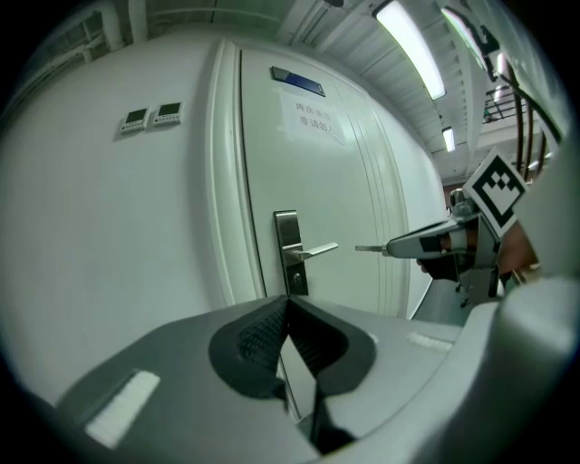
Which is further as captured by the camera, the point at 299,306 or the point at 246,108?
the point at 246,108

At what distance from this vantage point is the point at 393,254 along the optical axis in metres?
0.156

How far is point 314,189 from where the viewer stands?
1.430 ft

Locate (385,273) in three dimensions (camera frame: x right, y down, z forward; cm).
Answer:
(51.5, 22.4, 62.6)

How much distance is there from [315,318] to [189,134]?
468 mm

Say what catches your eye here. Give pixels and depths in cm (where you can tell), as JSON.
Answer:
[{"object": "key", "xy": [371, 247]}, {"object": "lock plate", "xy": [290, 246], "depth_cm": 37.8}]

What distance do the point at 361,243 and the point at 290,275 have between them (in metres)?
0.346

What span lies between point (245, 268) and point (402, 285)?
101.4 cm

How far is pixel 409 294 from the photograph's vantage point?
2.445ft

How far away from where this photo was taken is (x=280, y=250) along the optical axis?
0.372 m

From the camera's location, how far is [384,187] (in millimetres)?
661

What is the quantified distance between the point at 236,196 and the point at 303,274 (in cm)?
28.3

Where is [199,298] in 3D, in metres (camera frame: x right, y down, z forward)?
(-0.215, 0.163, 0.277)

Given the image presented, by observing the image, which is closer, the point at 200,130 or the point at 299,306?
the point at 299,306

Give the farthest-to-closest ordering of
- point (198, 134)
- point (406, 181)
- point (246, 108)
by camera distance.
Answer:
point (406, 181) > point (246, 108) > point (198, 134)

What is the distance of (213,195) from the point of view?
28.6 cm

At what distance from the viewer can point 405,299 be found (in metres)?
0.748

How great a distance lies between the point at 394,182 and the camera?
72.9 cm
